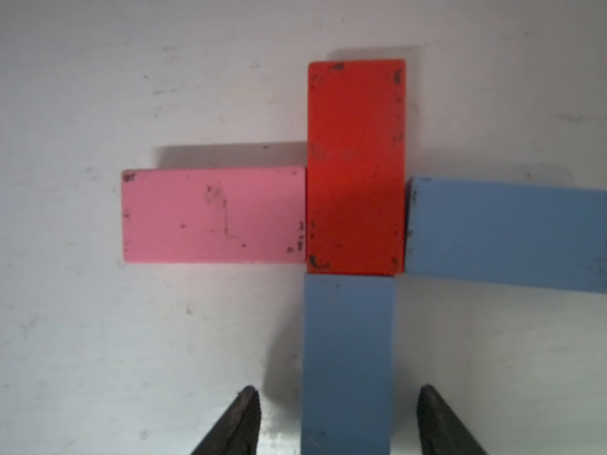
<question>am i left of the light blue block at column 520, row 234</question>
<answer>yes</answer>
<question>If I wanted my jaws lined up with the pink block at column 197, row 216, how far would I slide sideways? Roughly is fine.</question>
<answer>Approximately 5 centimetres to the left.</answer>
<question>Report the distance the red block at column 356, row 91 lies ahead of the fingertips along the gripper's heading. Roughly is fine.</question>
<answer>3 centimetres ahead.</answer>
<question>Robot, how far forward along the approach axis is the light blue block at column 520, row 234 from your fingertips? Roughly is fine.</question>
<answer>1 centimetre.</answer>
